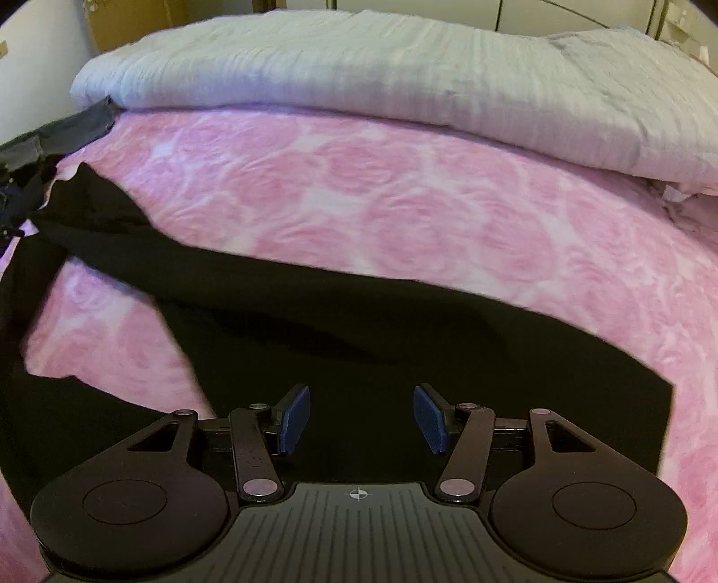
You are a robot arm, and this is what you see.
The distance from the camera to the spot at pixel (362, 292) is 28.3 cm.
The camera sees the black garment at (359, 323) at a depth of 27.6 cm.
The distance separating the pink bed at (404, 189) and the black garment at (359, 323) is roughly 20.3 cm.
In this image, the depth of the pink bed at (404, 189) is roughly 38.9 cm.
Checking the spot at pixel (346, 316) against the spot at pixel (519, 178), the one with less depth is the spot at pixel (346, 316).
